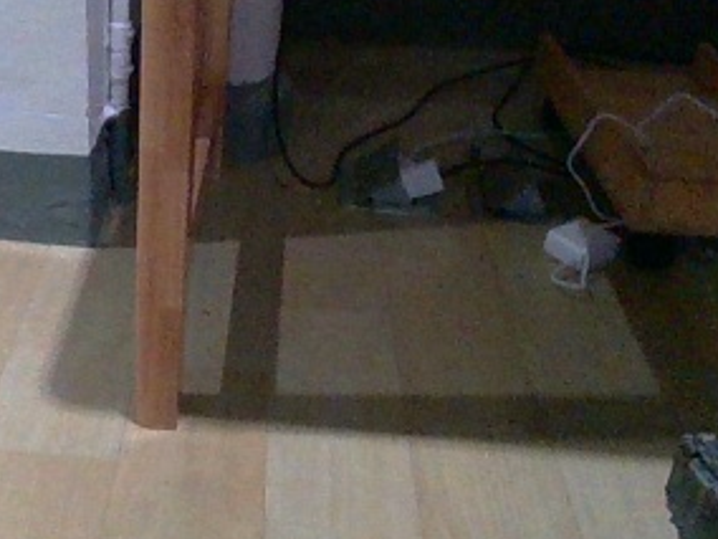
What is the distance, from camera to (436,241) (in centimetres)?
118.3

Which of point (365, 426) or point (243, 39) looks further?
point (243, 39)

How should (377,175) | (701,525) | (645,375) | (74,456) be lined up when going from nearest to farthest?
(701,525)
(74,456)
(645,375)
(377,175)

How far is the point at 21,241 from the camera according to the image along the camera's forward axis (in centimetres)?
107.1

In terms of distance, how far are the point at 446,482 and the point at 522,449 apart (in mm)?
85

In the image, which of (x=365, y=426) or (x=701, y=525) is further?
(x=365, y=426)

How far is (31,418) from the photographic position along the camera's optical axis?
2.767 feet

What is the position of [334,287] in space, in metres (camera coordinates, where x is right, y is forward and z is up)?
(-0.027, 1.076, -0.018)

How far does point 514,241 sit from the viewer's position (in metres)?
1.21

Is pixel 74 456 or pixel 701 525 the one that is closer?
pixel 701 525

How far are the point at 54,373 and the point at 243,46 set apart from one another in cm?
53.6

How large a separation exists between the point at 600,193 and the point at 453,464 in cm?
53.4

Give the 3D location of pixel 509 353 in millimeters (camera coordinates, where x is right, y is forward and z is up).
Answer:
(142, 1024, -81)

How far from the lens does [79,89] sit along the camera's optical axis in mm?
982

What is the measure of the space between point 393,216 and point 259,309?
0.863ft

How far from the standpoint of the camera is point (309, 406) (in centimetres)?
91.3

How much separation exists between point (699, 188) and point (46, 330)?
2.322ft

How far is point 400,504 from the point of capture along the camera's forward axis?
32.53 inches

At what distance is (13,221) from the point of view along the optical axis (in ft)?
3.48

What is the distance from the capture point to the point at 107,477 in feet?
2.63

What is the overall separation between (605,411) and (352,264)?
0.998 feet

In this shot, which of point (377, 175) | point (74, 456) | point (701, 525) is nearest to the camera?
point (701, 525)

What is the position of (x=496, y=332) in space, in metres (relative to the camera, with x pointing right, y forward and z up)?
(0.134, 1.050, -0.063)
